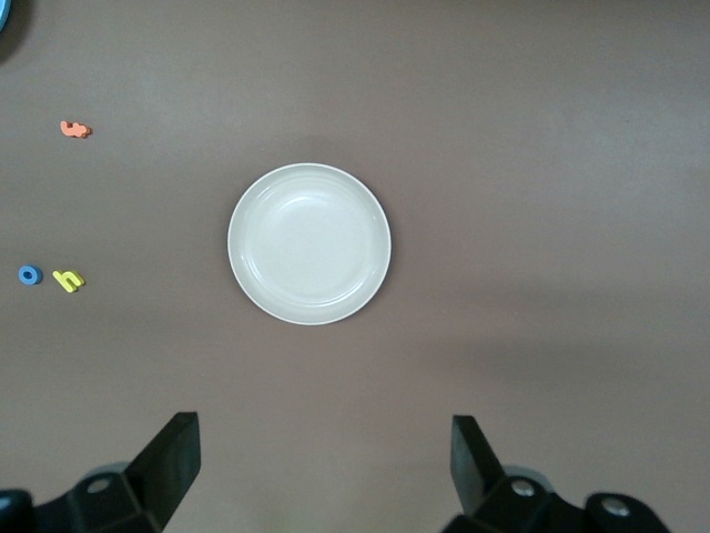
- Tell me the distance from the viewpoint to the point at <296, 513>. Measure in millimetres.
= 625
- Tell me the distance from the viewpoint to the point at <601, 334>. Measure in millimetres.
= 560
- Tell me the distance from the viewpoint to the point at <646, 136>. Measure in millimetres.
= 511
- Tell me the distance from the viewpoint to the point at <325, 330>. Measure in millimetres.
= 569
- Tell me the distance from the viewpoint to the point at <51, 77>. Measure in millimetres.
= 515
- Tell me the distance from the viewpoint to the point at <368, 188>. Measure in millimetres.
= 531
